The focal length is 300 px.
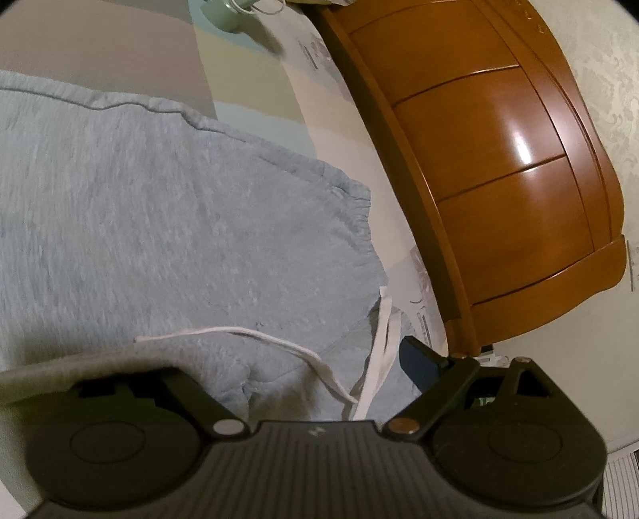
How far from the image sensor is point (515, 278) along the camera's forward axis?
0.577m

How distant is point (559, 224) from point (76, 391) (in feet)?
2.612

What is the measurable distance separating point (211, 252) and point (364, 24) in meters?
0.774

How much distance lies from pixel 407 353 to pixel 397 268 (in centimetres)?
36.9

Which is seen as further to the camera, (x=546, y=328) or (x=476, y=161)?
(x=546, y=328)

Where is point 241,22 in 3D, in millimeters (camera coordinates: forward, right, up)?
(287, -100, 333)

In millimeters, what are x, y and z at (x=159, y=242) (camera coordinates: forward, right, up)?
(157, -92, 16)

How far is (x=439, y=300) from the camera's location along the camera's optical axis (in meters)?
0.654

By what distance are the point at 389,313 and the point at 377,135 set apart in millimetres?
465

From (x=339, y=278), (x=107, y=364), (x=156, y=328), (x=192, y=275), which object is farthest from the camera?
(x=339, y=278)

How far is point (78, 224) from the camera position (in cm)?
11.7

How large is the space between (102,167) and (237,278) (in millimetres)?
118

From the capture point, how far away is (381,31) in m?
0.568

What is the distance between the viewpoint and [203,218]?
0.619ft

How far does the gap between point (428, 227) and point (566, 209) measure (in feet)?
1.194

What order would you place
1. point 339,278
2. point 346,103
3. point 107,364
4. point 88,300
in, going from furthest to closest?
point 346,103 → point 339,278 → point 88,300 → point 107,364

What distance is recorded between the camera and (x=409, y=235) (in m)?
0.617

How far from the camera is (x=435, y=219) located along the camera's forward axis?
2.022ft

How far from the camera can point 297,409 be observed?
193 mm

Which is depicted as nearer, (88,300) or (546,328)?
(88,300)

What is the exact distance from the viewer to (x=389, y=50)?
57.6cm

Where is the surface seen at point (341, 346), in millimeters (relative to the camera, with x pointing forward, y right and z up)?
(264, 23, -69)
